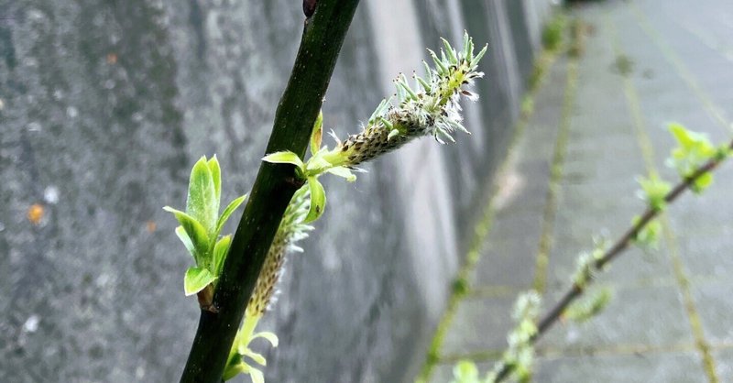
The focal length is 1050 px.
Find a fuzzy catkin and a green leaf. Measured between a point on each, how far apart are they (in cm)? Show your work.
Fuzzy catkin: at (279, 252), depth ≈ 22.0 cm
Green leaf: at (202, 196), depth ≈ 20.6 cm
Gap across the image ≈ 1.8 cm
Depth gap = 22.0 - 20.6 = 1.4 cm
Total distance = √(gap across the image² + depth gap²) = √(1.8² + 1.4²) = 2.3 cm
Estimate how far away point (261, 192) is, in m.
0.19
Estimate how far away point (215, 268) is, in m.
0.20
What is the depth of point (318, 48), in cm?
18.5
